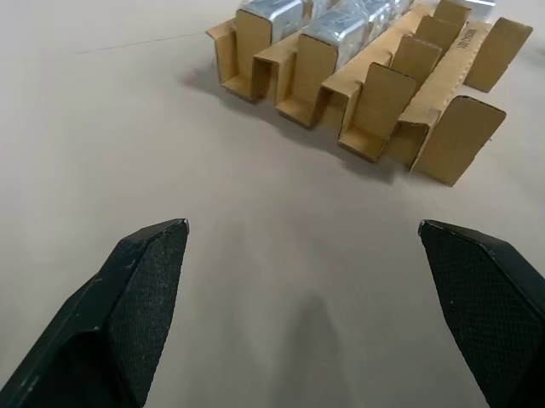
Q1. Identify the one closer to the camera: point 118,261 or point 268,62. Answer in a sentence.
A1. Point 118,261 is closest.

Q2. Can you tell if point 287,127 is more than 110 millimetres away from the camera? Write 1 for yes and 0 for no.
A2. 1

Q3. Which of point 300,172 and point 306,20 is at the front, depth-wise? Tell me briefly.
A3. Looks like point 300,172.

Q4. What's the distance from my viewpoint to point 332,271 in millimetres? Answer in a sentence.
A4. It's 135 millimetres away.

